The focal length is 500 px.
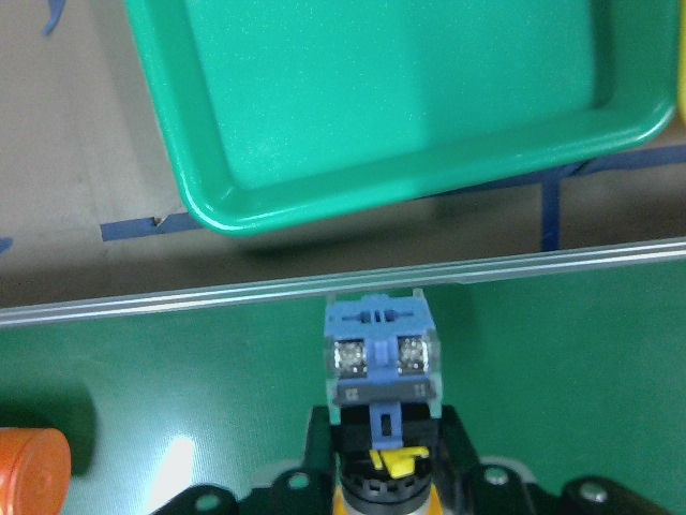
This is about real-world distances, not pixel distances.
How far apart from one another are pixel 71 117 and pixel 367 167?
15.8 cm

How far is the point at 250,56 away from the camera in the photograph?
0.833ft

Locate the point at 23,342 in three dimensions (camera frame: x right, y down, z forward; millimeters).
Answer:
(-140, 37, 216)

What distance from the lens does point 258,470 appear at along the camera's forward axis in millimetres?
235

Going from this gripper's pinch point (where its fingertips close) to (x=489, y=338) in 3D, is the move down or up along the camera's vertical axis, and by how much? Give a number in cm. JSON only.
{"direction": "up", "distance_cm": 2.2}

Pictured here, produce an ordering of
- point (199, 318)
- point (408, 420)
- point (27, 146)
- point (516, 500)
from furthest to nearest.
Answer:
point (27, 146) → point (199, 318) → point (408, 420) → point (516, 500)

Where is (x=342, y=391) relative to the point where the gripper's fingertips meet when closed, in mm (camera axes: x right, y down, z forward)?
(-13, -21, -24)

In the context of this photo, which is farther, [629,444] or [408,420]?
[629,444]

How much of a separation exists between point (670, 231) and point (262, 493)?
27.3cm

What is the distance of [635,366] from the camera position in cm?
22.6

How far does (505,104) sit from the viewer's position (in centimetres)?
26.2

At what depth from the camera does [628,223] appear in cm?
28.1

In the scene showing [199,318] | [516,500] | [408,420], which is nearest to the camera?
[516,500]

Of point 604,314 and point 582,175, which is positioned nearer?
point 604,314

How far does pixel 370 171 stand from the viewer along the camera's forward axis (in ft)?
0.85

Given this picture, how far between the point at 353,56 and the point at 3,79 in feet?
0.60

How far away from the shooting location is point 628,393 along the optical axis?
0.751 feet

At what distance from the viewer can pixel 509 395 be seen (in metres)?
0.23

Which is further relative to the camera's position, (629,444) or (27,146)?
(27,146)

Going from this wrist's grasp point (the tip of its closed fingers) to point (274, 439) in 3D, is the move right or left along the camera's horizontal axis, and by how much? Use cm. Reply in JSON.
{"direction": "left", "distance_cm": 4.4}

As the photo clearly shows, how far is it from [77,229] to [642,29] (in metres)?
0.31

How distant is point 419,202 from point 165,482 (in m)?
0.19

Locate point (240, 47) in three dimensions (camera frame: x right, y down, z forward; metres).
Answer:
(-0.053, -0.106, 0.253)

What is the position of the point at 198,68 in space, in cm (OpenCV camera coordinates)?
(-7.4, -9.6, 25.2)

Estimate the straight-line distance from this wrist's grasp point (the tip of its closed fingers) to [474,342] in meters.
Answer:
0.08

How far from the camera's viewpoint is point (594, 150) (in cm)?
24.4

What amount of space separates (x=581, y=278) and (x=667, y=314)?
0.04m
